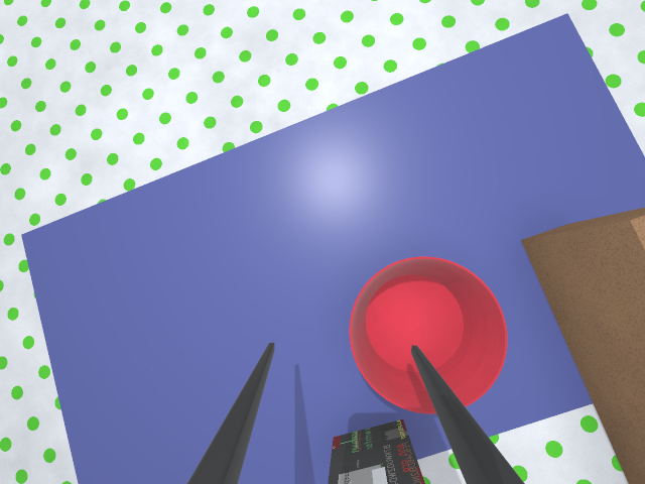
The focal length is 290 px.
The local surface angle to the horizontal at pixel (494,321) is 77 deg.
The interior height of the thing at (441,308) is 1.5 in.
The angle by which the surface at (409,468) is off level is 90 deg.
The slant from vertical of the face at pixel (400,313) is 90 deg.
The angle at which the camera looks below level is 82 deg.
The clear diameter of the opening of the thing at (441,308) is 3.8 in.
